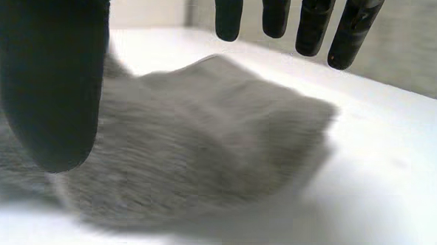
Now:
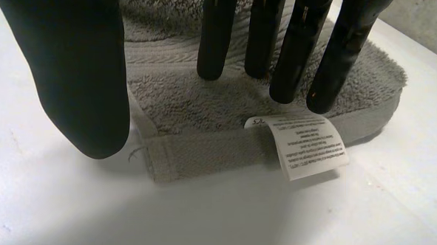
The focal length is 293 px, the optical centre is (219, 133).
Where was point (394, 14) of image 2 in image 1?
[402, 77]
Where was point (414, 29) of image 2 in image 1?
[430, 88]
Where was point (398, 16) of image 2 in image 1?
[408, 78]
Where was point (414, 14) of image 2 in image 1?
[424, 74]
